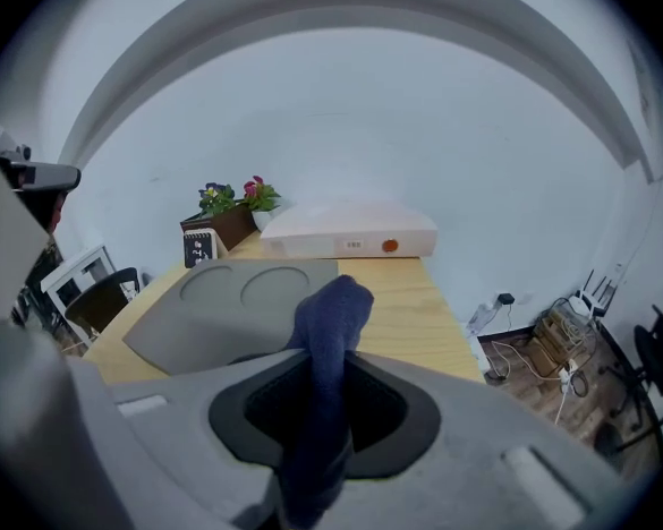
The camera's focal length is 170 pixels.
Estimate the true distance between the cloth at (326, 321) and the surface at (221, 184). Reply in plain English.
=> Best guess: 60.7 cm.
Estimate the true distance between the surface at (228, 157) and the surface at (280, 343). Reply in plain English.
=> Best guess: 57.8 cm.
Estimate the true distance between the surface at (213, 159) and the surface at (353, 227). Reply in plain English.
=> Best guess: 52.2 cm.
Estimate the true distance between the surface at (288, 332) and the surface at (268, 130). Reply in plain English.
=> Best guess: 52.8 cm.
